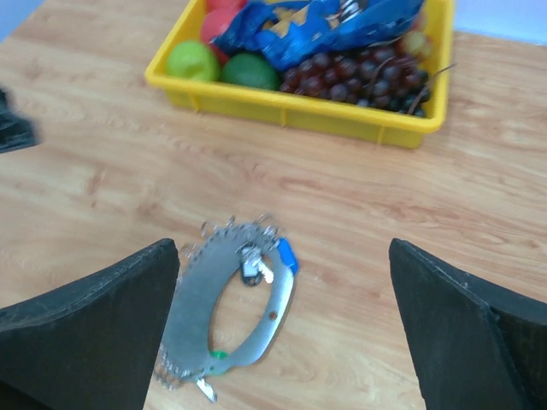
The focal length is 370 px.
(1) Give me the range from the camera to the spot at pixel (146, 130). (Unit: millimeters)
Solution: around 508 millimeters
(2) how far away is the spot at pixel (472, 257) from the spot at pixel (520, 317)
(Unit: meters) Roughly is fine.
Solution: around 0.36 meters
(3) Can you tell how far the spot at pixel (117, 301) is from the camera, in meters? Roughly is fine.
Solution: around 0.10 meters
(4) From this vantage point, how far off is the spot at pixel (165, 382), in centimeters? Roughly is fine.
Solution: around 35 centimeters
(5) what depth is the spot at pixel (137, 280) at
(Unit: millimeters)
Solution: around 107 millimeters
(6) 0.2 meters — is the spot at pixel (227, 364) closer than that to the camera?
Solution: no
